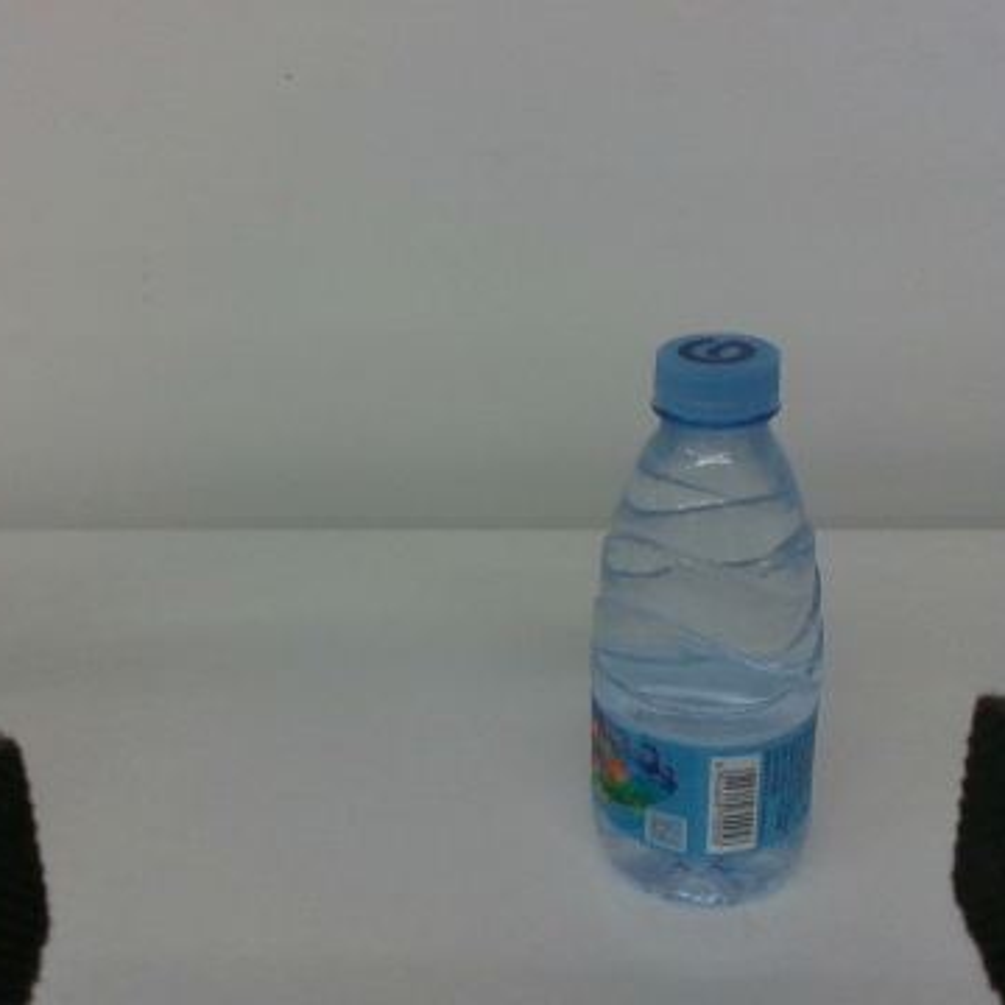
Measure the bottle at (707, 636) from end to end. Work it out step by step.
True span ~ 16.3 cm
Edges: (707, 336), (707, 903)
Span in pixels = 903 - 336 = 567 px
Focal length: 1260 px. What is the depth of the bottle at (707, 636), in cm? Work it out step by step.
Depth = focal length * true span / span in pixels = 1260 * 16.3 / 567 = 36.2 cm
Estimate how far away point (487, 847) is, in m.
0.411
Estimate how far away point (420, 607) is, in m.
0.547
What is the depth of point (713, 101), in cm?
57.2
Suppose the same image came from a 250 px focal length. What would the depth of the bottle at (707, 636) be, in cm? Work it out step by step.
Depth = focal length * true span / span in pixels = 250 * 16.3 / 567 = 7.2 cm
